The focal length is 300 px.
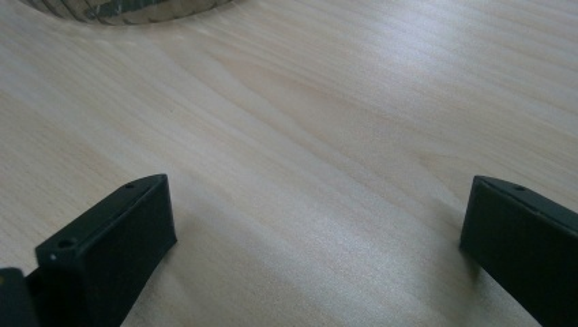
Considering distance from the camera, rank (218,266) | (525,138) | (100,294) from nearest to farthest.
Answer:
(100,294) → (218,266) → (525,138)

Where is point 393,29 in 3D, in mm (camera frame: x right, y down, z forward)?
(50, -64, 141)

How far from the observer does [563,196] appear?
0.10 metres

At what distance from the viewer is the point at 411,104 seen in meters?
0.12

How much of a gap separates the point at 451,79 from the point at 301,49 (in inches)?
2.64

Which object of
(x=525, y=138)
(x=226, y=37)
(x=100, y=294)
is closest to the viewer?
(x=100, y=294)

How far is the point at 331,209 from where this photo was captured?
10.2cm

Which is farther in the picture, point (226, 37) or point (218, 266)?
point (226, 37)

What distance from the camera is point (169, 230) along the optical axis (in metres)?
0.09

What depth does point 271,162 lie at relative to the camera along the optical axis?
110 millimetres

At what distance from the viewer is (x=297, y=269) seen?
0.09m

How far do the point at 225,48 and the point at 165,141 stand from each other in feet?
0.17

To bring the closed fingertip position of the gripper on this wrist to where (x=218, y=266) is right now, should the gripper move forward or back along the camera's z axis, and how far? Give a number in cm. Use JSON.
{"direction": "back", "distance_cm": 1.8}

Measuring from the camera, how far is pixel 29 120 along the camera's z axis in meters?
0.12

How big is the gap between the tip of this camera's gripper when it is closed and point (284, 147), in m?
0.02

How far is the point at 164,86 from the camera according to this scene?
12.7 cm

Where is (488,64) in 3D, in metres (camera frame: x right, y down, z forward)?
(0.089, -0.044, 0.131)

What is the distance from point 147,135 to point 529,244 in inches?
4.83

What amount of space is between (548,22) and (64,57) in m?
0.23

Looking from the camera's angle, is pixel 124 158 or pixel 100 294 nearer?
pixel 100 294

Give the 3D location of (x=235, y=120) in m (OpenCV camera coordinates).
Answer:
(-0.021, -0.017, 0.119)

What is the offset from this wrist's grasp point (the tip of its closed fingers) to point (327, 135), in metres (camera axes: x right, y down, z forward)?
(0.006, -0.017, 0.003)

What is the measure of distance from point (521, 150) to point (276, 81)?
0.10 metres

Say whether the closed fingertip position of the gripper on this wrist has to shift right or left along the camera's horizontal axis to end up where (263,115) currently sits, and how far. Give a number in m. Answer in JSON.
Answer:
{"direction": "left", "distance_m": 0.019}

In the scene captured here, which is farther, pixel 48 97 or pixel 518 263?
pixel 48 97

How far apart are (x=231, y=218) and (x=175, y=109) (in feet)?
0.17

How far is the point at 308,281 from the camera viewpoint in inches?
3.62
